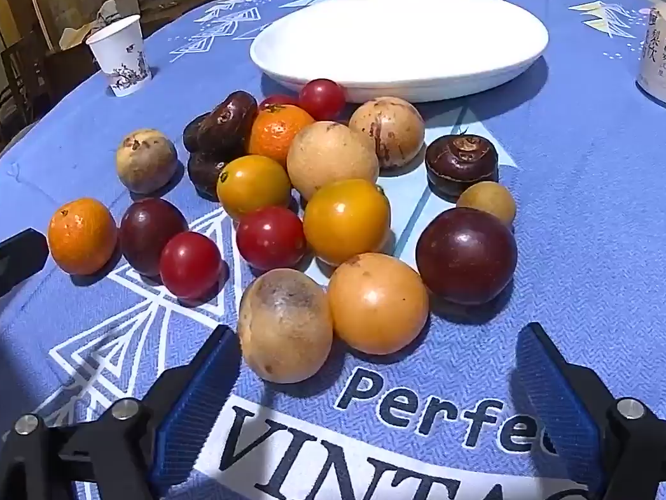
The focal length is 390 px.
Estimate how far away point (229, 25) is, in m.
0.50
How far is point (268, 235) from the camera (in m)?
0.16
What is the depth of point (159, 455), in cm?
5.9
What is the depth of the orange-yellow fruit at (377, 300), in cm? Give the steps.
True size ≈ 3.8 cm
Edge pixels: (368, 252), (389, 353)
Size in the image = √((389 − 368)² + (353 − 252)²) = 103 px
Distance from the camera = focal length × true size ÷ size in the image = 390 × 3.8 ÷ 103 = 14.4 cm
